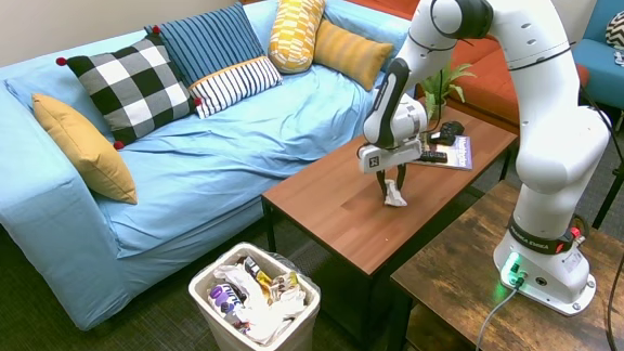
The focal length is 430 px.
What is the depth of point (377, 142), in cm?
109.0
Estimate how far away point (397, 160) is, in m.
1.284
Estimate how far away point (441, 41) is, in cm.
92.4
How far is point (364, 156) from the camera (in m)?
1.234
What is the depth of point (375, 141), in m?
1.092
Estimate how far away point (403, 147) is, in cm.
127.8
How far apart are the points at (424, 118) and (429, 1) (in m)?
0.324
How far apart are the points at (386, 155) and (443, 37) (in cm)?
44.1
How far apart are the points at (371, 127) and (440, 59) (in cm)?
24.4
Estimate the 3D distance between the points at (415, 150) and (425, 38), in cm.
43.9
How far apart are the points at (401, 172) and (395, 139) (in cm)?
25.2
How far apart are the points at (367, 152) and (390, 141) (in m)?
0.166
